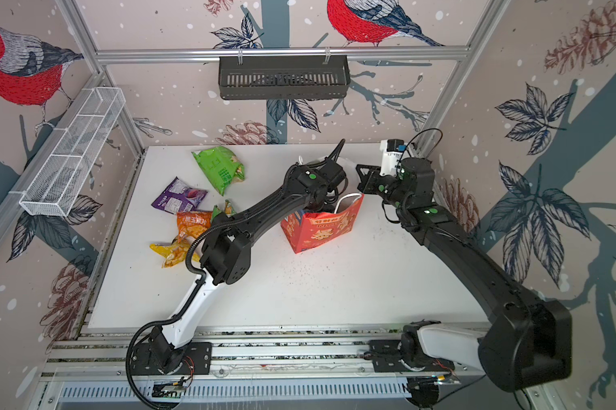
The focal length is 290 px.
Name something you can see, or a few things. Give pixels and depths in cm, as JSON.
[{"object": "purple snack packet", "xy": [177, 198], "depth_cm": 102.0}, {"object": "bright green chips bag", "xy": [224, 168], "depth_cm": 106.4}]
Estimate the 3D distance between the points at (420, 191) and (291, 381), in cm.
54.7
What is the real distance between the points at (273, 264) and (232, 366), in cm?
28.5
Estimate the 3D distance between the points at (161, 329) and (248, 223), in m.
0.322
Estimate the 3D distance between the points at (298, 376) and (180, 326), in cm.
32.6
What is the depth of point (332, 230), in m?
0.799
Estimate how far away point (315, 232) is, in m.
0.803
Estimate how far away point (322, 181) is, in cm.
66.1
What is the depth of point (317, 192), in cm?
65.7
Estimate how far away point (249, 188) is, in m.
1.093
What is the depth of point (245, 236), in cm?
55.4
